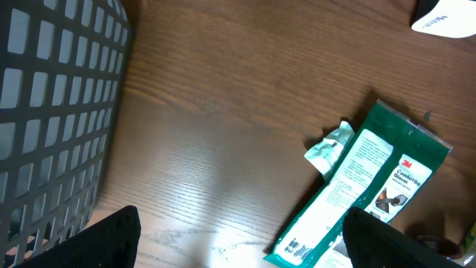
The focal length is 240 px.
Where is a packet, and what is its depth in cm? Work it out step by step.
Pixel: (323, 155)
Endpoints: (315, 166), (353, 132)
Size in the image = sqrt((353 - 315)^2 + (166 - 132)^2) = 51 px
Real size ≈ 7.6 cm
Depth = focal length * real size / size in the image = 240 * 7.6 / 51 = 35.8 cm
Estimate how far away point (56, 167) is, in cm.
22.9
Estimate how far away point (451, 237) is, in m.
0.40
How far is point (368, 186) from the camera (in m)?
0.34
